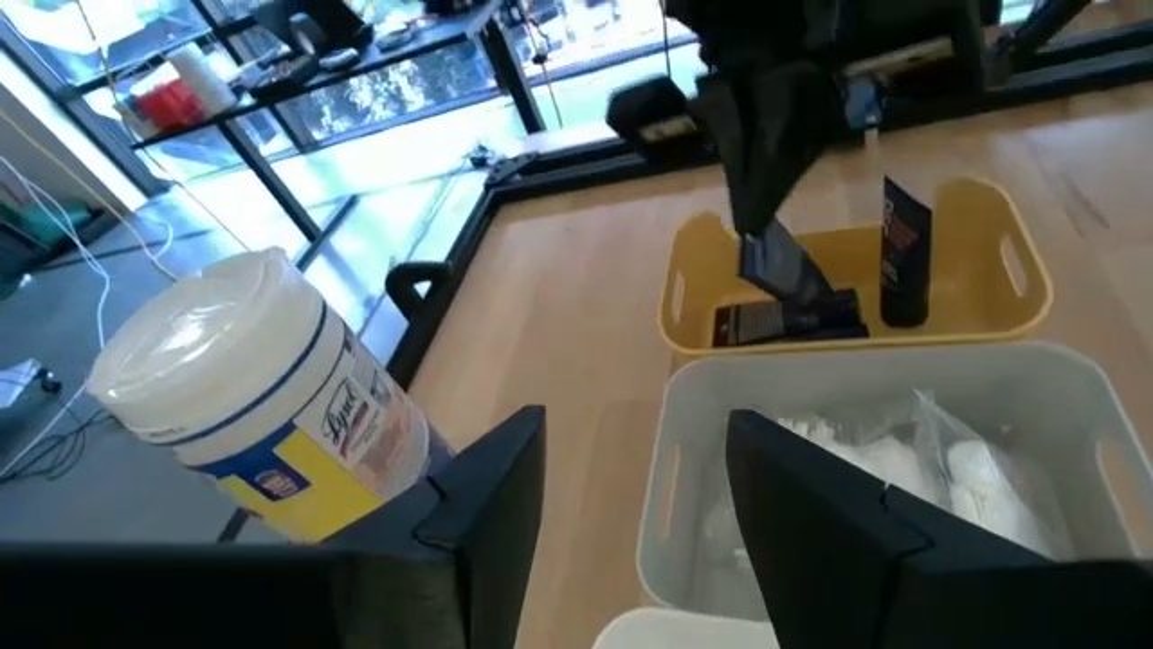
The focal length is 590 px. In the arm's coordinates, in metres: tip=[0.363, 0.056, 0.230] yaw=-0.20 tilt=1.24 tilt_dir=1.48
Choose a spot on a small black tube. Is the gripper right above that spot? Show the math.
Small black tube: at (907, 226)
Where the gripper would land: below the picture
Offset right in the picture ~ 0.148 m
Offset up in the picture ~ 0.233 m
Picture right, in the arm's axes = (cos(yaw), sin(yaw)) = (cos(-0.20), sin(-0.20)) = (0.980, -0.199)
Picture up, in the arm's axes = (-sin(yaw), cos(yaw)) = (0.199, 0.980)
Move = offset right * picture right + offset up * picture up = 0.148 * (0.980, -0.199) + 0.233 * (0.199, 0.980) = (0.191, 0.199) m
Goal = tip + move = (0.363, 0.056) + (0.191, 0.199) = (0.554, 0.255) m
Length of the move = sqrt(0.191**2 + 0.199**2) = 0.276 m
Lined up (within 0.02 m)? 0.276 >= 0.02, so no
